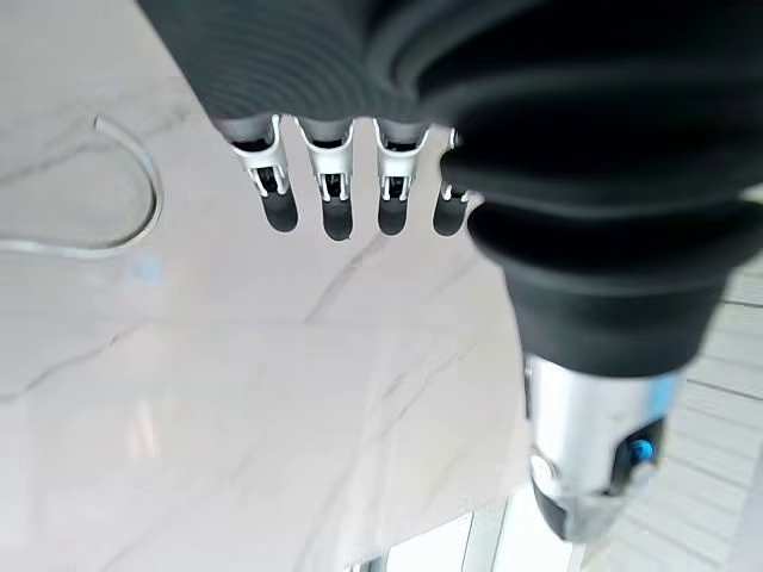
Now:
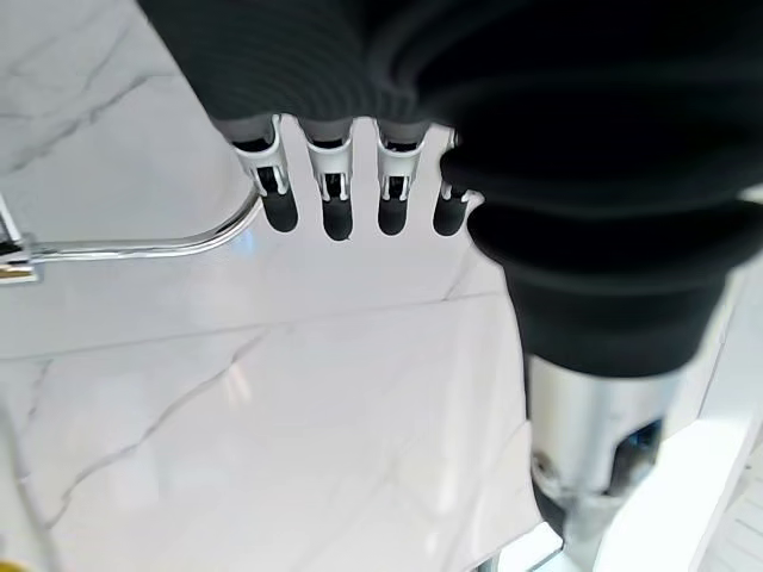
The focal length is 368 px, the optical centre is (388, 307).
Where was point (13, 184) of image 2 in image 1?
out of view
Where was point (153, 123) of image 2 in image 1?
[90, 157]
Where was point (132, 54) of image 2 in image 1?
[85, 112]
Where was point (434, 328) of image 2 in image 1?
[304, 343]
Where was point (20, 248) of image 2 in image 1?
out of view
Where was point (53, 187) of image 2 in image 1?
[6, 187]
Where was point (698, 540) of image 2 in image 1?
out of view
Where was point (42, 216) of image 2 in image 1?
out of view
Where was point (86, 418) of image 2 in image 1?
out of view
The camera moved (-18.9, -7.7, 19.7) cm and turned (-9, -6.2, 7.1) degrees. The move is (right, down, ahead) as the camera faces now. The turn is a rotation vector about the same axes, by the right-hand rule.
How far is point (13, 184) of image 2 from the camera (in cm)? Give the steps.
In image 1: out of view, so can't triangulate
Depth by eye ≈ 36.4 cm
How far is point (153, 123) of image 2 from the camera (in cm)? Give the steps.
In image 1: (90, 157)
Lens distortion: small
With the camera's turn undone = (90, 157) rotated by (9, 6.2, -7.1) degrees = (115, 137)
Parallax in x = 115 - 153 = -38 px
Pixels from centre = 115 - 388 = -273 px
Depth = (focal length · move right - pixels from centre · move ahead) / parallax = (368 · (-18.9) - (-273) · 19.7) / (-38) = (-6955.2 - (-5378.1)) / (-38) = -1577.1 / (-38) = 41.5 cm
